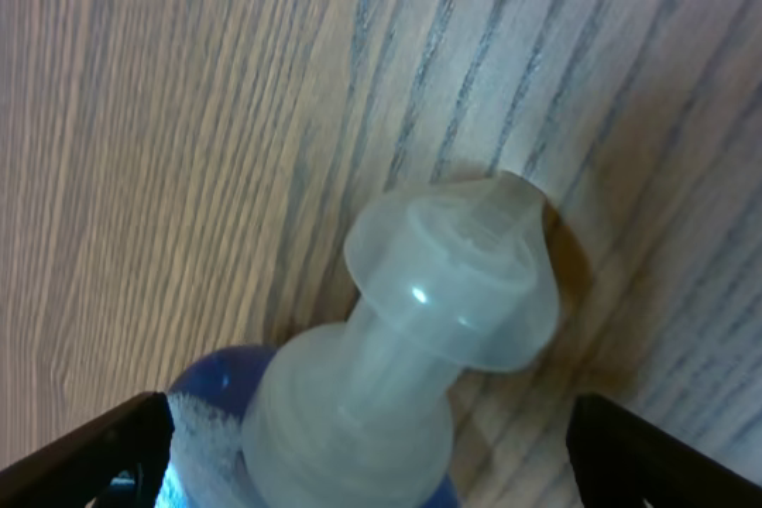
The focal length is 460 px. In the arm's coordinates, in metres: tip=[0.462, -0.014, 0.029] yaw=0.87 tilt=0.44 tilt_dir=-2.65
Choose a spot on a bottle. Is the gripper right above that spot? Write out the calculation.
Bottle: pixel (315, 421)
Going straight down, the gripper lands at: (361, 420)
Error right in the image ≈ -0.006 m
Error up in the image ≈ 0.004 m
Image right, in the arm's axes = (cos(yaw), sin(yaw)) = (cos(0.87), sin(0.87)) = (0.645, 0.764)
Image up, in the arm's axes = (-sin(yaw), cos(yaw)) = (-0.764, 0.645)
Move = error right · image right + error up · image up = -0.006 · (0.645, 0.764) + 0.004 · (-0.764, 0.645) = (-0.007, -0.002) m
Target = tip + move = (0.462, -0.014) + (-0.007, -0.002) = (0.455, -0.016) m
Distance to move = √((-0.007)² + (-0.002)²) = 0.007 m
Lined up (within 0.02 m)? 0.007 < 0.02, so yes
